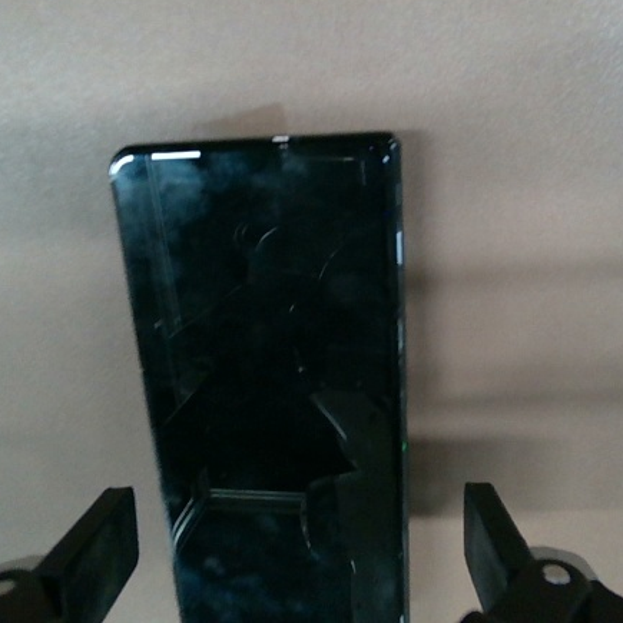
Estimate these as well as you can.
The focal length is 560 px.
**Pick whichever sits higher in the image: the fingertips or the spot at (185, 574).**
the fingertips

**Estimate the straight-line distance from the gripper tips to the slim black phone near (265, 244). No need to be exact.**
~0.08 metres

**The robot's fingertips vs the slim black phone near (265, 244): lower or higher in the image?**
lower

